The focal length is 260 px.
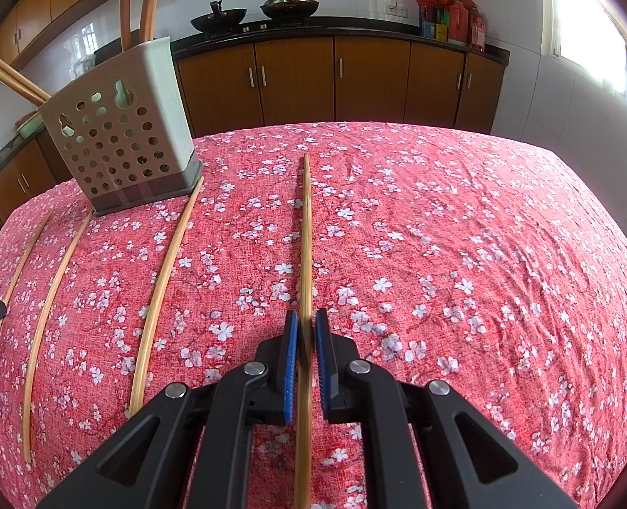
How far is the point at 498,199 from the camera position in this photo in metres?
0.207

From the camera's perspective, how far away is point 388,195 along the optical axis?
0.203m

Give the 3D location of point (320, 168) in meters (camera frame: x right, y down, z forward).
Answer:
(0.007, -0.080, 0.231)

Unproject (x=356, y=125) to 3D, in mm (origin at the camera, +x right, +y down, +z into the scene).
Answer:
(58, -169, 303)

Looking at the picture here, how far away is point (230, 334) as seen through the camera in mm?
128

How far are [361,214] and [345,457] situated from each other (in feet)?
0.519

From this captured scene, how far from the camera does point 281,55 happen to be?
3.116 feet

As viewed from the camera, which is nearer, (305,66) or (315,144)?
(315,144)

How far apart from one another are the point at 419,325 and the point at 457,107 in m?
1.705

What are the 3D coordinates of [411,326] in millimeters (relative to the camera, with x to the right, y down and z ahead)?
(53, 39, 128)

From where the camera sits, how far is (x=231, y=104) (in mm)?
1103

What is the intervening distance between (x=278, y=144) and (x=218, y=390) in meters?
0.260

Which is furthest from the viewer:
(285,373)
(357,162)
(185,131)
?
(357,162)

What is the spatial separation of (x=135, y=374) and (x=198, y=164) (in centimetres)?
20.5

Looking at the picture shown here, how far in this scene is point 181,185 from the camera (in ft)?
0.685

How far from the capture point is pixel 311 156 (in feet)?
0.811

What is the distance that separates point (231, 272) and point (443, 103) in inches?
65.01

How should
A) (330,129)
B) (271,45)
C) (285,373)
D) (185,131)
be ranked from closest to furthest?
(285,373) < (185,131) < (330,129) < (271,45)

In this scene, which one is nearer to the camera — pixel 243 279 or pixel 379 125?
pixel 243 279

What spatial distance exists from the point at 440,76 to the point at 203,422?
1.675 m

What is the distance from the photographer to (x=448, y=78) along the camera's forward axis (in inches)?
42.97

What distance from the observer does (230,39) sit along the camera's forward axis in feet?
2.739

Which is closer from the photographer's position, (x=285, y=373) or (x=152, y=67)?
(x=285, y=373)
